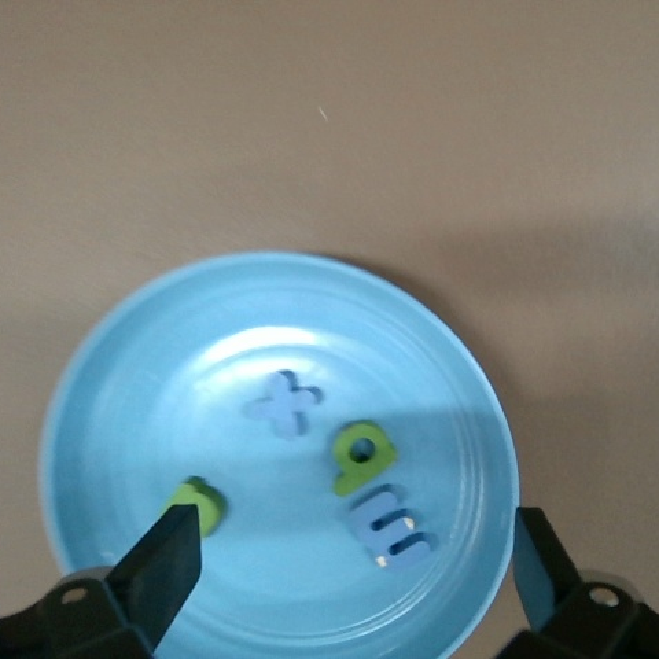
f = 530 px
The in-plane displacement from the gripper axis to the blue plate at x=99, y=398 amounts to 11.6 cm left and 2.9 cm up.
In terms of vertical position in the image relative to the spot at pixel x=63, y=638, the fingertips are further up.
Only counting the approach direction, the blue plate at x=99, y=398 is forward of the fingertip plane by 6.7 cm.
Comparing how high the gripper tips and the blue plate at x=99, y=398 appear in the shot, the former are lower.
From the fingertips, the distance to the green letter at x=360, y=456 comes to 7.1 cm.
